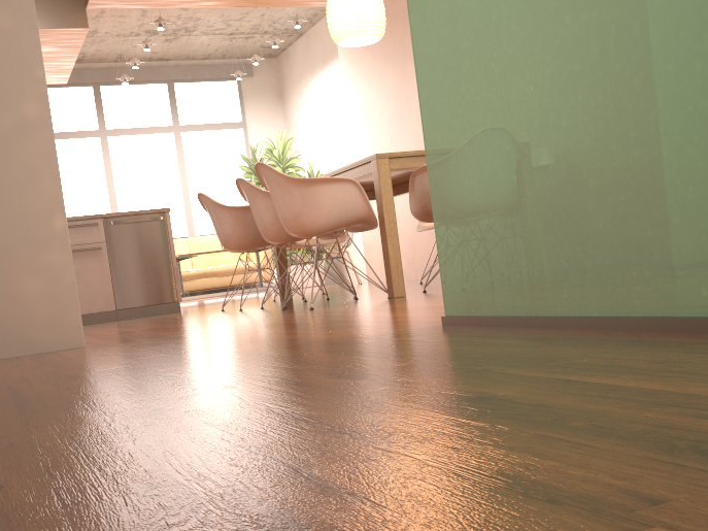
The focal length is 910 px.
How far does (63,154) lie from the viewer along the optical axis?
12.5 meters

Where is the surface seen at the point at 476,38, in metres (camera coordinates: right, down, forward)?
(0.32, -0.58, 2.38)

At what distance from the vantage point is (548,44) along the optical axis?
210cm

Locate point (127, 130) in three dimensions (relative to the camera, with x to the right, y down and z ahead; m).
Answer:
(-3.14, -1.86, 12.80)

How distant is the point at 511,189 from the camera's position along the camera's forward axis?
7.57 feet

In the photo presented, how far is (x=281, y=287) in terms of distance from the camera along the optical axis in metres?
6.95

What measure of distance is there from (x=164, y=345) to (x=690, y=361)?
2.42 metres

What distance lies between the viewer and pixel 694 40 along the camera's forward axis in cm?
170

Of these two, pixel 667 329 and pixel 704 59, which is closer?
pixel 704 59

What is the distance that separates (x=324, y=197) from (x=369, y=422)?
3930mm

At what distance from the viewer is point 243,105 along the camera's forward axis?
13450 mm

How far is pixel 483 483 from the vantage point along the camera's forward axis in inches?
32.1

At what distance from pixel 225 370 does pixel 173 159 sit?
11206 mm

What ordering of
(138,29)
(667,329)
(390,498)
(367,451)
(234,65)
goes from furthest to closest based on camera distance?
(234,65) → (138,29) → (667,329) → (367,451) → (390,498)

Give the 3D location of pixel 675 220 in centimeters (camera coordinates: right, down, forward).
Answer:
(63, -9, 179)

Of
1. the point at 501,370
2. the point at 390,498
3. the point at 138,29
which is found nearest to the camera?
the point at 390,498

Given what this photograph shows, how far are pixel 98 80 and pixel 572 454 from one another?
12619 mm

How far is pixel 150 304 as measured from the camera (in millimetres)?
7710

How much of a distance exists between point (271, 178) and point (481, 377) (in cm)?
381

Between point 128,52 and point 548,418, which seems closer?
point 548,418

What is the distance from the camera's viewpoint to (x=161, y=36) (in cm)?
1180

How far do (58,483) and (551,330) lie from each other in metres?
1.35

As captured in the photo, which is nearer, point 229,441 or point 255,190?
point 229,441
